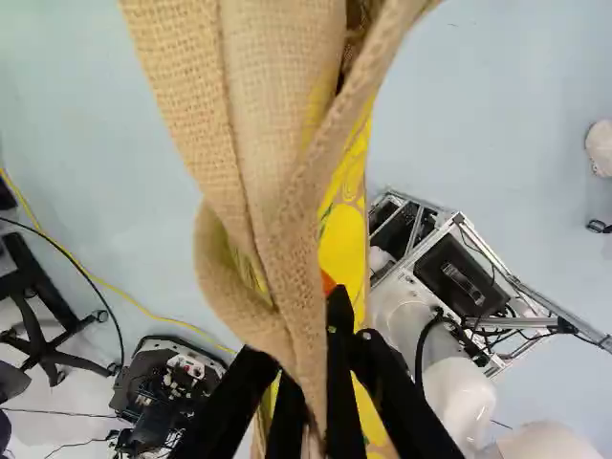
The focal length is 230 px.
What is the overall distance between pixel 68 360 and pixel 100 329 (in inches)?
7.54

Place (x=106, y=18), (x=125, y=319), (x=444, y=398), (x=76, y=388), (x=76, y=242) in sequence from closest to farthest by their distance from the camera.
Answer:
(x=444, y=398) → (x=106, y=18) → (x=76, y=242) → (x=125, y=319) → (x=76, y=388)

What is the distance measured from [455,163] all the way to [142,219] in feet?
4.75

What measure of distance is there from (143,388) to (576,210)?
2347 millimetres

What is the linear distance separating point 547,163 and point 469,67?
0.58 m

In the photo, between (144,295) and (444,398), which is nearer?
(444,398)

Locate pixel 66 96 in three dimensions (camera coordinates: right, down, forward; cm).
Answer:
(-98.9, -56.5, 86.7)

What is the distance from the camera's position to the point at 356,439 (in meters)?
0.08

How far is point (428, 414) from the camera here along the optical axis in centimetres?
8.8

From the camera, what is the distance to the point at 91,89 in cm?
86.6

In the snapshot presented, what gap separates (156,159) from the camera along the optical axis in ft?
3.18

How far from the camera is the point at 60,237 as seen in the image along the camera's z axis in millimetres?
1063

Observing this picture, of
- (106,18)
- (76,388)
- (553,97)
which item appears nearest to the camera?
(106,18)

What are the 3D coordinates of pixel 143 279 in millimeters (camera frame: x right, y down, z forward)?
(-874, 210, 1157)

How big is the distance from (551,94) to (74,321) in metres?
2.55

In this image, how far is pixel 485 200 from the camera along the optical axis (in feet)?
3.52

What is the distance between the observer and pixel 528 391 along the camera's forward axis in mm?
1520

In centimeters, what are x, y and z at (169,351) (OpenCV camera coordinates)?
(-75.3, 58.4, 117.2)

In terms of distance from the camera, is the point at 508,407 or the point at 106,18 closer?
the point at 106,18

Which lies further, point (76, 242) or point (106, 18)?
point (76, 242)

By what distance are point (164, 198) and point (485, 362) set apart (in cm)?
136.5

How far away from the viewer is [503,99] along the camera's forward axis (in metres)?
0.94

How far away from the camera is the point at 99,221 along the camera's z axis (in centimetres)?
104.6
